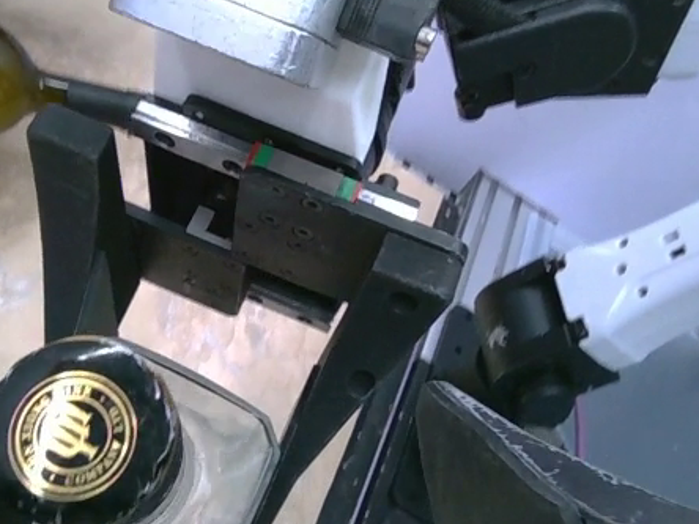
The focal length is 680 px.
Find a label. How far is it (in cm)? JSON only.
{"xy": [73, 424], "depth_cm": 9.6}
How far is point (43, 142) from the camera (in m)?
0.17
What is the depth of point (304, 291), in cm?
24.1
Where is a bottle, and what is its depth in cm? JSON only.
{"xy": [129, 452], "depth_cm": 9.6}
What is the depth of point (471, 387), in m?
0.47
